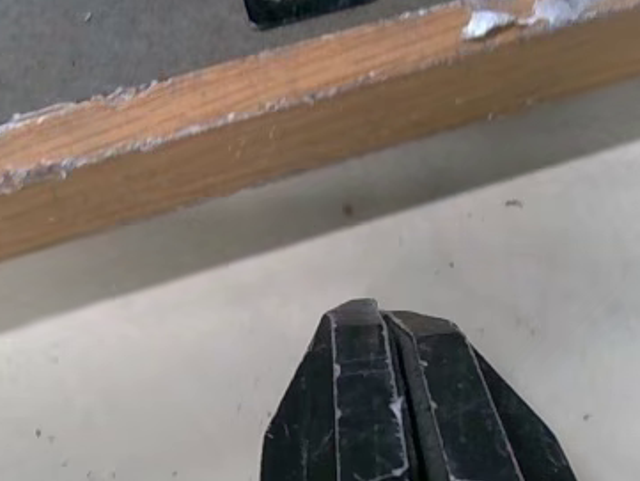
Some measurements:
Give me the depth of point (x=2, y=373).
Options: 104.4 cm | 11.6 cm | 24.1 cm | 50.1 cm
11.6 cm
Give me the depth of point (x=46, y=187).
Options: 10.8 cm | 15.2 cm | 7.6 cm
10.8 cm
Give me the depth of point (x=215, y=384).
Options: 2.4 cm | 6.6 cm | 11.1 cm | 4.0 cm
11.1 cm
Give me the depth of point (x=617, y=7).
Options: 11.3 cm | 17.7 cm
11.3 cm
Give me the depth of point (x=208, y=213).
Options: 45.8 cm | 12.5 cm | 6.5 cm | 23.9 cm
12.5 cm
Give me the depth of point (x=151, y=149).
Options: 6.5 cm | 10.8 cm | 3.9 cm
10.8 cm
Estimate how far from the lens point (x=433, y=203) is.
Options: 6.1 cm | 12.4 cm | 3.0 cm | 1.5 cm
12.4 cm
